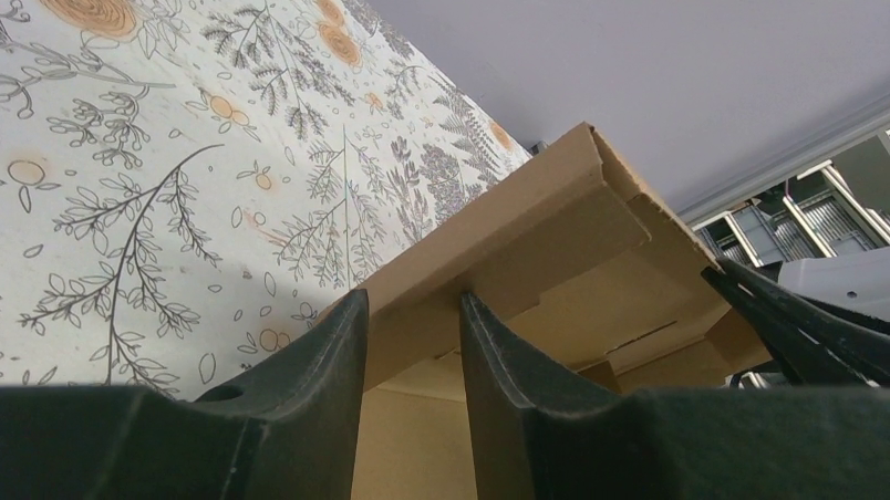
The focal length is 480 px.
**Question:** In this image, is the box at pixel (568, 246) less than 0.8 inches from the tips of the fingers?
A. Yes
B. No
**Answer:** B. No

